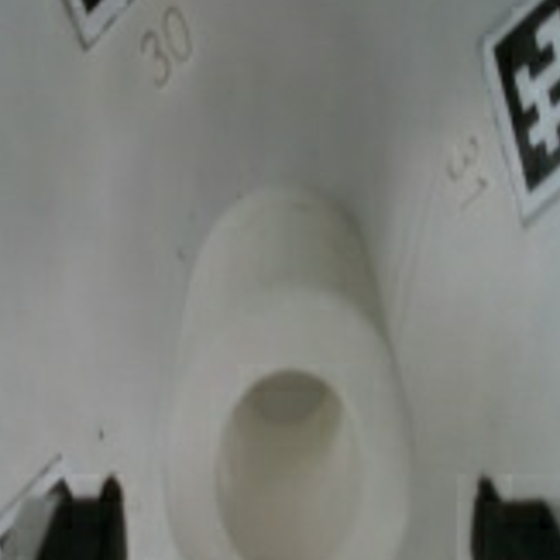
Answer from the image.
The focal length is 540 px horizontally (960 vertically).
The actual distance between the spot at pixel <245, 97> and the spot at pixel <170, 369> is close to 34 mm.
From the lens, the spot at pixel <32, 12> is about 87 mm away.
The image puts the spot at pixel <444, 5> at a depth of 87 mm.
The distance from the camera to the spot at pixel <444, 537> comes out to 115 mm.
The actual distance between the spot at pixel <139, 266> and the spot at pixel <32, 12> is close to 29 mm.
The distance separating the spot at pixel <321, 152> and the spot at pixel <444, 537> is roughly 55 mm.
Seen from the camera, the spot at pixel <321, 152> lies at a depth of 93 mm.
